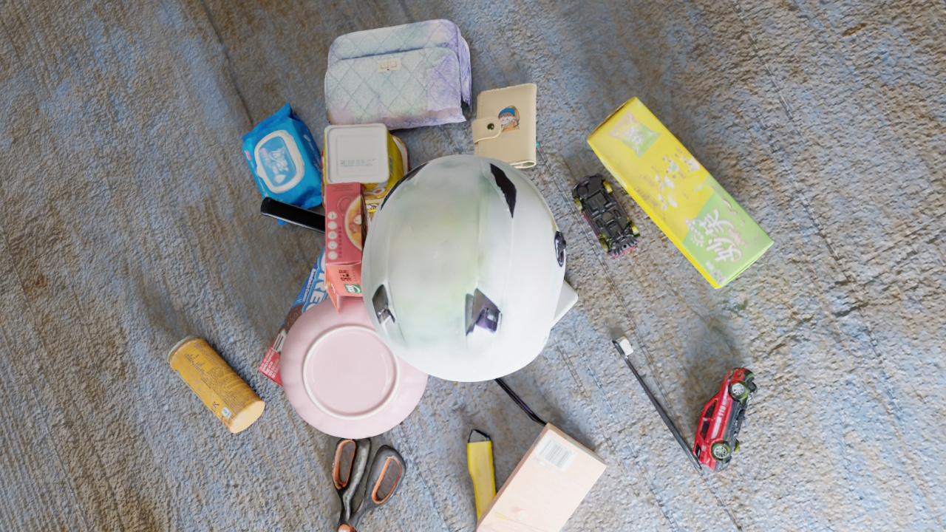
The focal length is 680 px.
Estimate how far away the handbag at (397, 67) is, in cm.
90.1
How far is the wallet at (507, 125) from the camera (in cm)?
87.2
